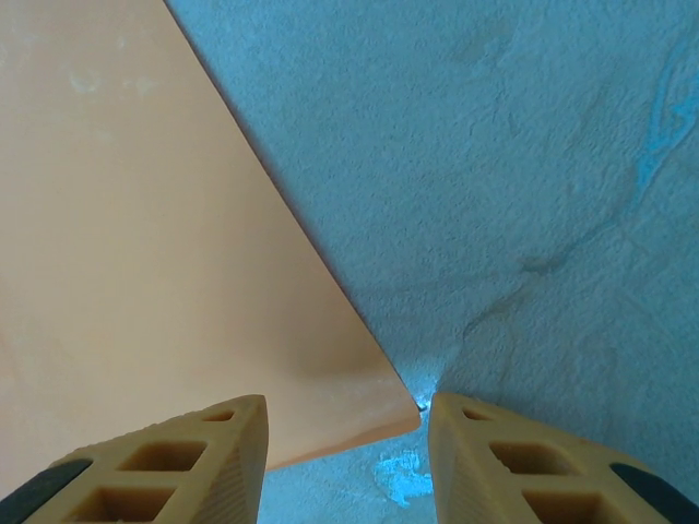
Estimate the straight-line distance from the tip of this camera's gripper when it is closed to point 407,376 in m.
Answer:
0.015

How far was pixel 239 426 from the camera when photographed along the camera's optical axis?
0.249 feet

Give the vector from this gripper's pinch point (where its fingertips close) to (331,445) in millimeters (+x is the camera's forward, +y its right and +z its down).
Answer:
(15, -5, 13)

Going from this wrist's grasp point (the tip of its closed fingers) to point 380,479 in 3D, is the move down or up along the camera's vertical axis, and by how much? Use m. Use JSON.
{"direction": "down", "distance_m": 0.021}

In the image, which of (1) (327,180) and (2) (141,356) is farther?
(2) (141,356)

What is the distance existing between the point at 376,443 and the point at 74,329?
10.2 centimetres

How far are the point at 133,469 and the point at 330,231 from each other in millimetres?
55

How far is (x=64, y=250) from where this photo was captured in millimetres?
127

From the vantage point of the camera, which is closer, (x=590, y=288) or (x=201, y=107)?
(x=590, y=288)

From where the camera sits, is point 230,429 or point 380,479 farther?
point 380,479

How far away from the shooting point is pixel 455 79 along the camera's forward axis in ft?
0.241

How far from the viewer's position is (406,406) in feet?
0.316

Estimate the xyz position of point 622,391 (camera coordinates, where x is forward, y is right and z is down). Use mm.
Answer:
(77, 50, 24)

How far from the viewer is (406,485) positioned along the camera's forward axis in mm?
104

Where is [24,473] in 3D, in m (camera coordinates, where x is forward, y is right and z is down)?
(0.176, -0.133, 0.088)

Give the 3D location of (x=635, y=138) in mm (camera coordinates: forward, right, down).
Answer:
(66, 45, -19)

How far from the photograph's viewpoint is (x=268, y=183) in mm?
94

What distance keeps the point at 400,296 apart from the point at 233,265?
4.2 centimetres

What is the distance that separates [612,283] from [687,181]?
1.9 centimetres

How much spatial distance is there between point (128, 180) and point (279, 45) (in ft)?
0.178

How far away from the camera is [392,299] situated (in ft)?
0.296

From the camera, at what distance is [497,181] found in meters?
0.076

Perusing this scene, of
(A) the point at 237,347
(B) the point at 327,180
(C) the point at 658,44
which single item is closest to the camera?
(C) the point at 658,44

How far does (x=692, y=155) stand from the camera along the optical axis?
0.210 feet

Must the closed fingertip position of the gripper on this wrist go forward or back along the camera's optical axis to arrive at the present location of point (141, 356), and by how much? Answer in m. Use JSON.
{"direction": "forward", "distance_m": 0.034}

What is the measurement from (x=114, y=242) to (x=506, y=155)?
0.337 ft

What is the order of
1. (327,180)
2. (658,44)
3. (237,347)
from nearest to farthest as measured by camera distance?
(658,44) < (327,180) < (237,347)
